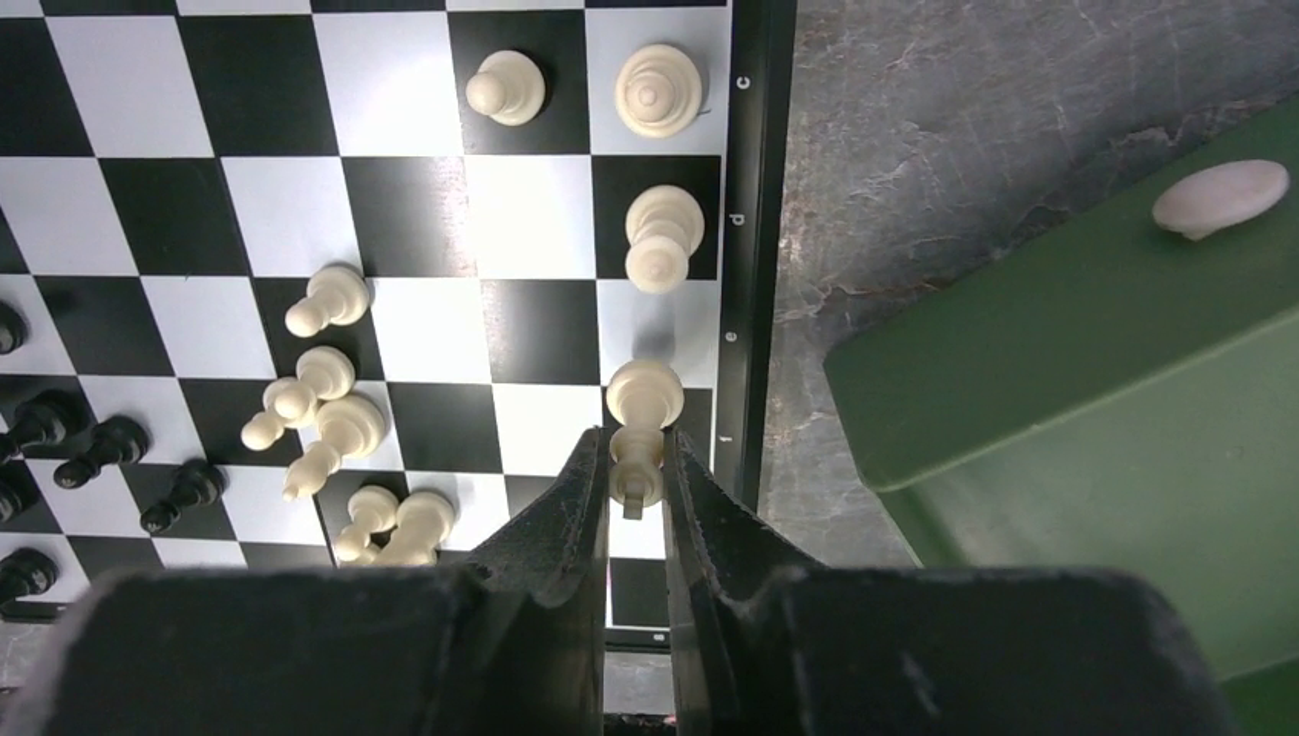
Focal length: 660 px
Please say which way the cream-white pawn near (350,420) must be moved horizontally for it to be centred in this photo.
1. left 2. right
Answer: 2. right
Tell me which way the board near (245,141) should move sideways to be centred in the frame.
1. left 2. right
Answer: 2. right
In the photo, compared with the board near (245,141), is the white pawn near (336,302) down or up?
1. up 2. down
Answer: 2. down
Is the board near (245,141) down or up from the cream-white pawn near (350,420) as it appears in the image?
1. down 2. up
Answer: 2. up
